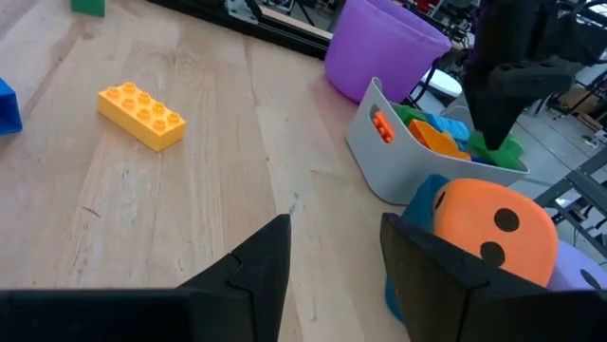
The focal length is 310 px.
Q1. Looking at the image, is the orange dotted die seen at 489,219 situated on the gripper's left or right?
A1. Right

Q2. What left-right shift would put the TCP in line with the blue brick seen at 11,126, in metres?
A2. 0.213m to the left

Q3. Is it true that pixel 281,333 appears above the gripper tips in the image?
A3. No

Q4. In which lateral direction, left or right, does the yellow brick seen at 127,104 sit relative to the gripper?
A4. Left

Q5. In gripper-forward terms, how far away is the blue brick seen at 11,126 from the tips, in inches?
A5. 4.4in

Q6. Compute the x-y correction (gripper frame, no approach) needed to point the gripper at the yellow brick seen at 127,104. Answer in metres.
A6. 0.153m to the left and 0.020m up

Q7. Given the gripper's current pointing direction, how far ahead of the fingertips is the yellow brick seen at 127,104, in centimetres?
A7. 15.2cm

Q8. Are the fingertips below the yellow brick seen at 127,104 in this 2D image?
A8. Yes

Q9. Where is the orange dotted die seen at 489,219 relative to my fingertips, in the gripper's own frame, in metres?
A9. 0.121m to the right, 0.053m down and 0.097m forward

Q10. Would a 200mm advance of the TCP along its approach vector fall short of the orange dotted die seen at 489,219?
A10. No

